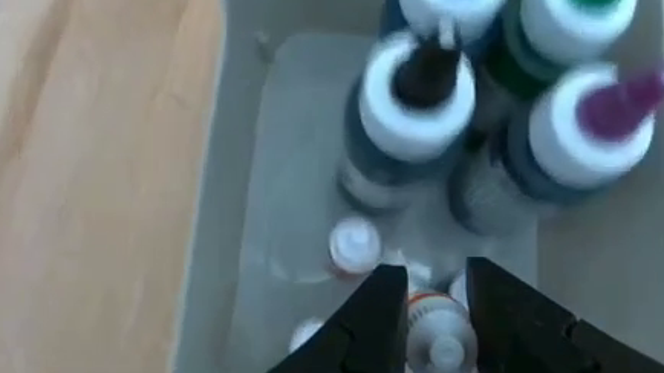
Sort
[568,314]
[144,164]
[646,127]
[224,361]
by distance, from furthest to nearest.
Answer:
1. [144,164]
2. [224,361]
3. [646,127]
4. [568,314]

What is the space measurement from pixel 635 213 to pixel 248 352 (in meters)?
0.146

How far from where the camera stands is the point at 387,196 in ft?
0.547

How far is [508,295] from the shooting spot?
81 mm

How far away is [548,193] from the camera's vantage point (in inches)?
5.21

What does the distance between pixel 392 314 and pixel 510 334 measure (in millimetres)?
18

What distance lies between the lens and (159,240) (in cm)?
20.4

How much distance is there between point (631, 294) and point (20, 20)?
25.9 centimetres

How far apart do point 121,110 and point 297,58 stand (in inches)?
3.02

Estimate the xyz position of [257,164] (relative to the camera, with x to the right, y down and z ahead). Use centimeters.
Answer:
(-3.0, -0.9, 21.1)

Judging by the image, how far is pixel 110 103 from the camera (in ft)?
0.714

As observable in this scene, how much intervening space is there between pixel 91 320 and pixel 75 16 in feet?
0.425

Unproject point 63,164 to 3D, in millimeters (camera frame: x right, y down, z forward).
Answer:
(-107, -9, 211)

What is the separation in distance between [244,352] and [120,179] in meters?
0.086

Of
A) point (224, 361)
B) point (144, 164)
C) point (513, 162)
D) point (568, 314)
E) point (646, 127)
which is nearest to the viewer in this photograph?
point (568, 314)

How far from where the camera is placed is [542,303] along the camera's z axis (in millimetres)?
78

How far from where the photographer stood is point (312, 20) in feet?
0.727

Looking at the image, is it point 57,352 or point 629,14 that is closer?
point 629,14

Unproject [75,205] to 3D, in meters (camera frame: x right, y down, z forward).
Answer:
(-0.101, 0.008, 0.207)

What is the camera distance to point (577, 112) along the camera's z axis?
113 millimetres

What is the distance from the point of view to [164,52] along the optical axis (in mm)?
223

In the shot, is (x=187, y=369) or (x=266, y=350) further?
(x=266, y=350)

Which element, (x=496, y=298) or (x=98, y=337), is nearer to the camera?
(x=496, y=298)
